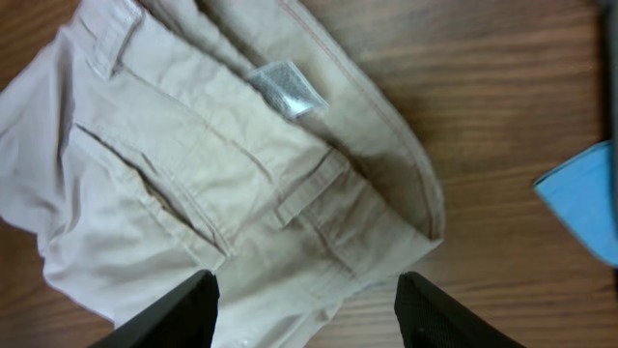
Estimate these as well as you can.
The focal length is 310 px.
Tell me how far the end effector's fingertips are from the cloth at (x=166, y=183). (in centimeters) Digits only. 17.3
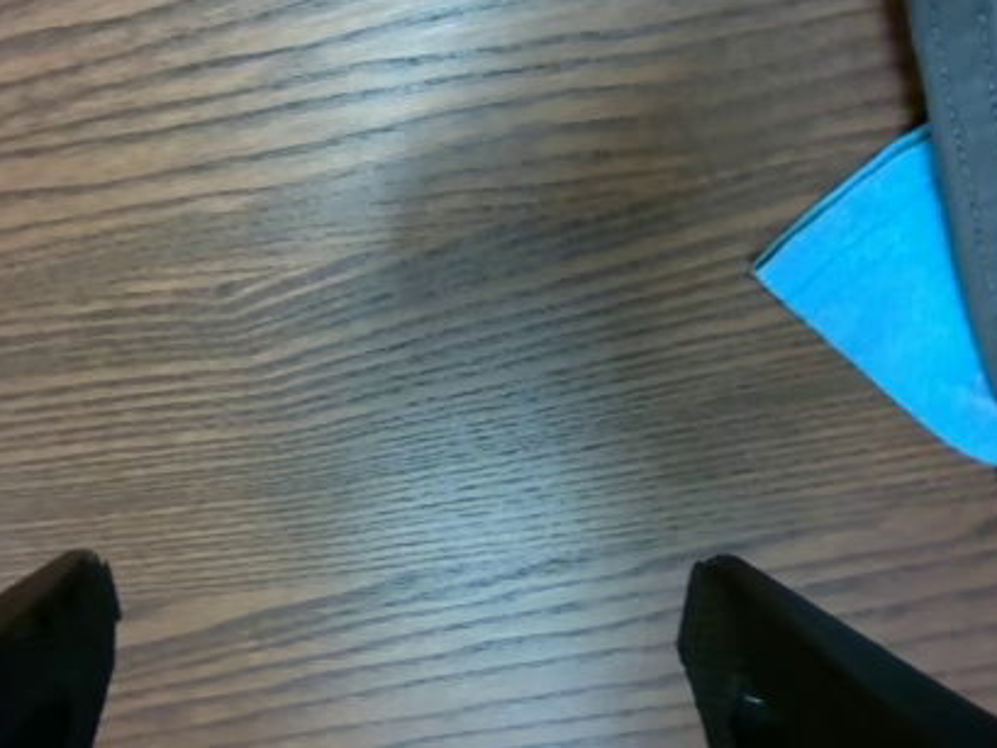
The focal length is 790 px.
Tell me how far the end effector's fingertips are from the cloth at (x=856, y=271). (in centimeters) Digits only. 13.1
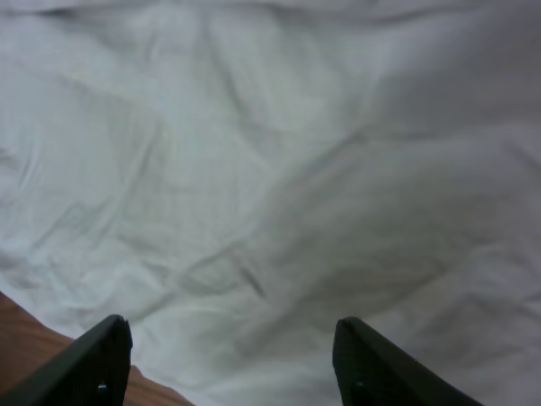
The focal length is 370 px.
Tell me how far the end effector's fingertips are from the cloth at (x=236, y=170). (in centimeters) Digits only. 12.2
